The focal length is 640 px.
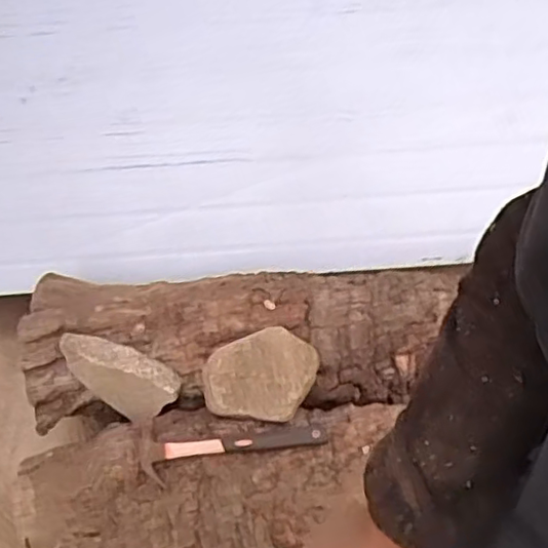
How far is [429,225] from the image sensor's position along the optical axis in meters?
1.551

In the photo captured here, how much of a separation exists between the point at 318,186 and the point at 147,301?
49.1cm

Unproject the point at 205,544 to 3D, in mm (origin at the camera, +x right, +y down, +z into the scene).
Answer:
(-117, 465, 1089)

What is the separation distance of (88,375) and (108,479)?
0.198 m

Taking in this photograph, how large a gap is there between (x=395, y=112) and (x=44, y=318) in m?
0.903

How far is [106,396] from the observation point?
1.216 metres

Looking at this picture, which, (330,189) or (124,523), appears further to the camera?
(330,189)

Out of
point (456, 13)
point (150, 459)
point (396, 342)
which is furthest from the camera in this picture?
point (456, 13)

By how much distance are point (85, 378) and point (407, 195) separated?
2.760ft

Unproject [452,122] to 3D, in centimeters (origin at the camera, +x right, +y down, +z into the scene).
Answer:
(40.9, -34.8, 150.0)

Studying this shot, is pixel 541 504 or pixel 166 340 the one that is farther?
pixel 166 340

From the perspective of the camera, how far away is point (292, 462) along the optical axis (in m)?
1.109

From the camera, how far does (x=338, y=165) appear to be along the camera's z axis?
151.4 cm

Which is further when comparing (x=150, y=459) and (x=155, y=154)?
(x=155, y=154)

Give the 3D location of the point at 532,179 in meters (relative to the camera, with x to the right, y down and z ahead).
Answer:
(0.599, -0.220, 1.517)

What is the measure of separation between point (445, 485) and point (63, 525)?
2.911ft

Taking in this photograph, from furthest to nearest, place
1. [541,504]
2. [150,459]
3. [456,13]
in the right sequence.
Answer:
[456,13]
[150,459]
[541,504]

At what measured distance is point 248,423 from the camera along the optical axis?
3.764 feet

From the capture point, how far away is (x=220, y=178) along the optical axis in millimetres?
1504

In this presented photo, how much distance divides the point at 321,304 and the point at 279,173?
391 millimetres

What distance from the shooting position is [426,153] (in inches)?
59.11

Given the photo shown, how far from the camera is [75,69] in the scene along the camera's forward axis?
1.433 metres

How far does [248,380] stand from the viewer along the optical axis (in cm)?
115.0
